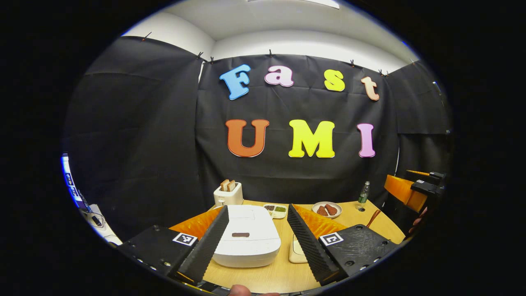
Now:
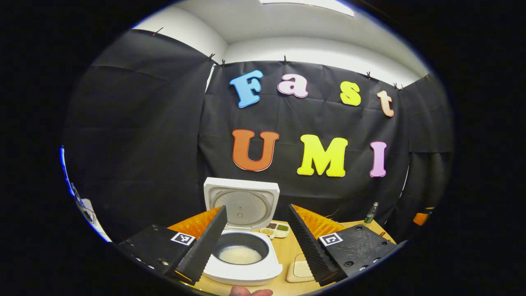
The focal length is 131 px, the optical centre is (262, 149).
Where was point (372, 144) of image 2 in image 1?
[359, 125]
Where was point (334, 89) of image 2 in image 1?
[318, 77]
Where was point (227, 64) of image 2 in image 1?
[215, 60]
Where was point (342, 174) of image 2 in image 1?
[332, 155]
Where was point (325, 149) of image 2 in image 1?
[313, 132]
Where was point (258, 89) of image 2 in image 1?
[246, 81]
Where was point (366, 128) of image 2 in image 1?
[352, 111]
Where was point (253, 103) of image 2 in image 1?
[243, 95]
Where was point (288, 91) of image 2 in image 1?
[274, 82]
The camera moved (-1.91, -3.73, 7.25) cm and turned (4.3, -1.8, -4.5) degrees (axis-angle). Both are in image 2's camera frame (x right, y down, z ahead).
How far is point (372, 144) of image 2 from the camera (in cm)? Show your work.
In image 1: (359, 125)
Lens distortion: too large to triangulate
Estimated depth ≈ 69.6 cm
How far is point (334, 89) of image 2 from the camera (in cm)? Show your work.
In image 1: (318, 77)
Lens distortion: too large to triangulate
Estimated depth ≈ 76.5 cm
